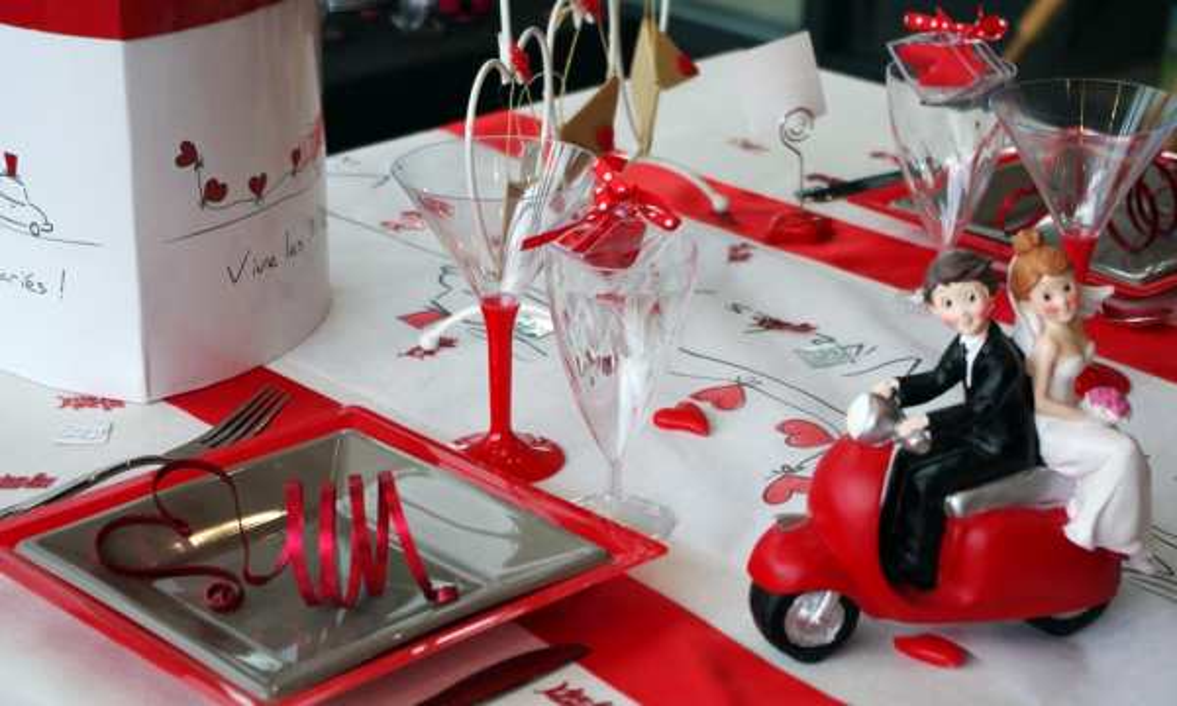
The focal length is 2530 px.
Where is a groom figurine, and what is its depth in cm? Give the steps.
Pixel: (956, 428)
Edge pixels: (917, 585), (987, 263)
Apparent size = √((987 − 917)² + (585 − 263)²) = 330 px
True size ≈ 13.8 cm
Distance from the camera = focal length × true size / apparent size = 2530 × 13.8 / 330 = 105.8 cm
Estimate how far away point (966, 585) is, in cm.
106.9
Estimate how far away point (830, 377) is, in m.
1.37
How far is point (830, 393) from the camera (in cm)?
135.1
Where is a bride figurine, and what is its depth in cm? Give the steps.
Pixel: (1072, 418)
Edge pixels: (1024, 230), (1130, 567)
Apparent size = √((1130 − 1024)² + (567 − 230)²) = 353 px
True size ≈ 14.8 cm
Distance from the camera = focal length × true size / apparent size = 2530 × 14.8 / 353 = 106.1 cm
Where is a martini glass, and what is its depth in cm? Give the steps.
Pixel: (495, 253)
Edge pixels: (491, 140), (514, 477)
Apparent size = √((514 − 491)² + (477 − 140)²) = 338 px
True size ≈ 16.5 cm
Distance from the camera = focal length × true size / apparent size = 2530 × 16.5 / 338 = 123.5 cm
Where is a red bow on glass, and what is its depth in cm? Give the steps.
Pixel: (611, 210)
Edge pixels: (522, 248), (652, 195)
Apparent size = √((652 − 522)² + (248 − 195)²) = 140 px
True size ≈ 6.7 cm
Distance from the camera = focal length × true size / apparent size = 2530 × 6.7 / 140 = 121.1 cm
